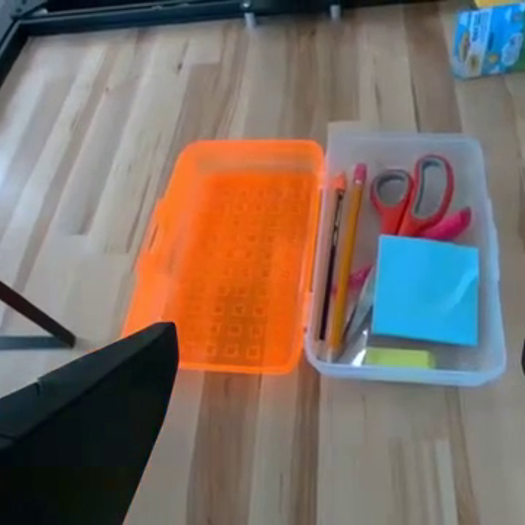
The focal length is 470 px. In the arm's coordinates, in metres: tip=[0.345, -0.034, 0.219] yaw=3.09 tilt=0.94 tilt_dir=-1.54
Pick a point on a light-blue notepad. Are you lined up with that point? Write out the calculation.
Light-blue notepad: pixel (426, 293)
Going straight down, the gripper lands at: (376, 496)
Error right in the picture: about 0.046 m
Error up in the picture: about 0.134 m
Picture right, in the arm's axes = (cos(yaw), sin(yaw)) = (cos(3.09), sin(3.09)) = (-0.999, 0.052)
Picture up, in the arm's axes = (-sin(yaw), cos(yaw)) = (-0.052, -0.999)
Move = error right * picture right + error up * picture up = 0.046 * (-0.999, 0.052) + 0.134 * (-0.052, -0.999) = (-0.053, -0.131) m
New position = tip + move = (0.345, -0.034) + (-0.053, -0.131) = (0.292, -0.165) m
Distance to move = sqrt((-0.053)^2 + (-0.131)^2) = 0.141 m
Lined up (within 0.02 m)? 0.141 >= 0.02, so no
